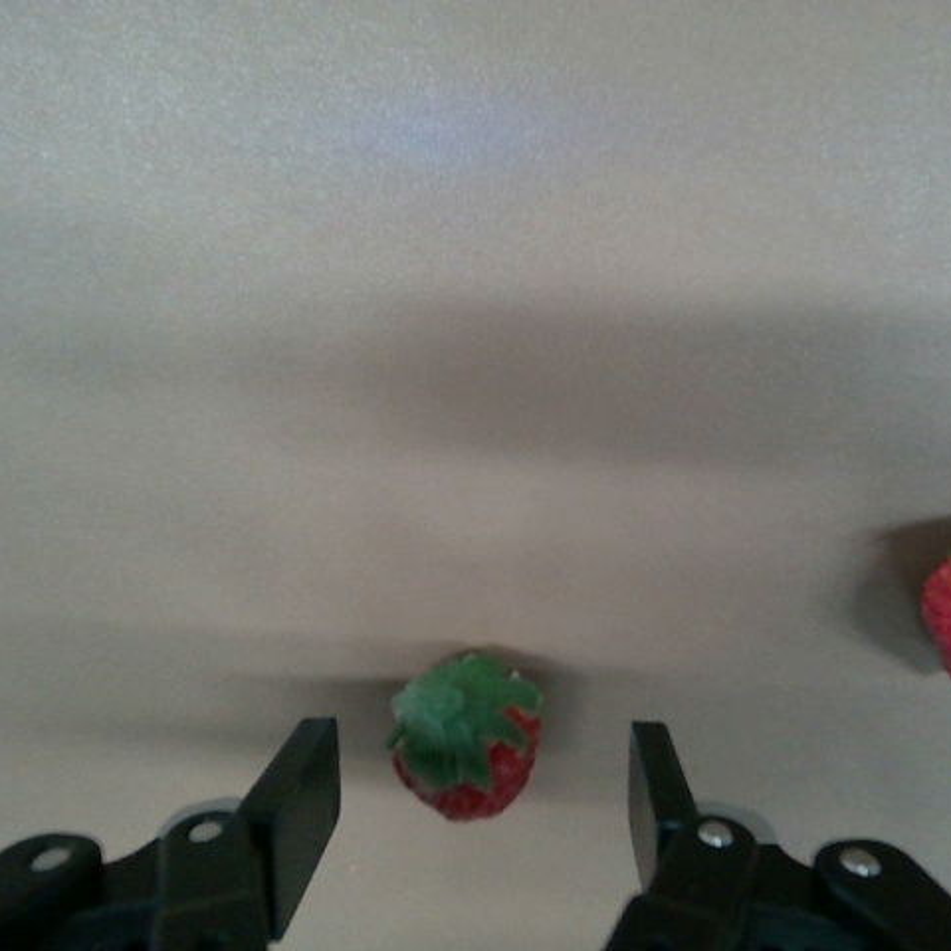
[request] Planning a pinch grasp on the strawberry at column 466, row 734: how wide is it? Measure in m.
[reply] around 0.030 metres
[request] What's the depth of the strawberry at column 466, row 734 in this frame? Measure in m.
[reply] around 0.145 metres
